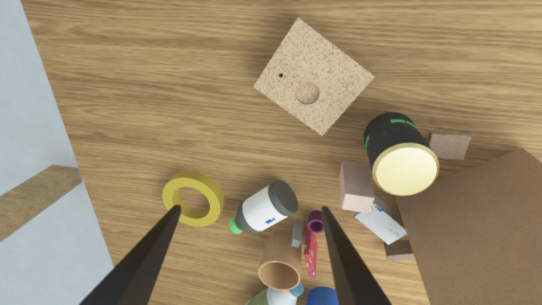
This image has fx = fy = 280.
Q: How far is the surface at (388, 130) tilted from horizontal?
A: 90 deg.
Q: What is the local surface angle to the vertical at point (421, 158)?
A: 90 deg.
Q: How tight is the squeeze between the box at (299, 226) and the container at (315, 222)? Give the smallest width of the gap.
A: 13 millimetres.
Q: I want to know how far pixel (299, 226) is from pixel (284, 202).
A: 91 millimetres.
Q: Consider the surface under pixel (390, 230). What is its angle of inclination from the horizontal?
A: 0 deg.
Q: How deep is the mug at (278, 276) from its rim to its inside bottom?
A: 70 millimetres.
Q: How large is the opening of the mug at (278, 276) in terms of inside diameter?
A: 72 millimetres.
